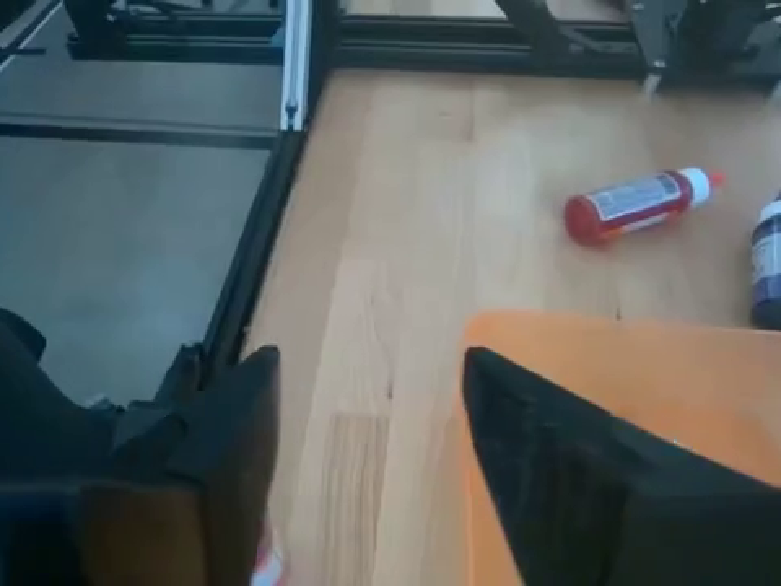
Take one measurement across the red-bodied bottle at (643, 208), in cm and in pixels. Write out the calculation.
Actual span ~ 3.4 cm
Opposite edges: (636, 180), (649, 227)
Span in the image = sqrt((649 - 636)**2 + (227 - 180)**2) = 49 px
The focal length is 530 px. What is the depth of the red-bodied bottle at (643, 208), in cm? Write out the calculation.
Depth = focal length * actual span / span in the image = 530 * 3.4 / 49 = 36.8 cm
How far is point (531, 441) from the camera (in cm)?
7.9
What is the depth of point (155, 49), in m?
0.56
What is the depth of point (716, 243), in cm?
36.8
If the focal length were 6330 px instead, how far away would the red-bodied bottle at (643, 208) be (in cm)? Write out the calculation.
Depth = focal length * actual span / span in the image = 6330 * 3.4 / 49 = 439.2 cm
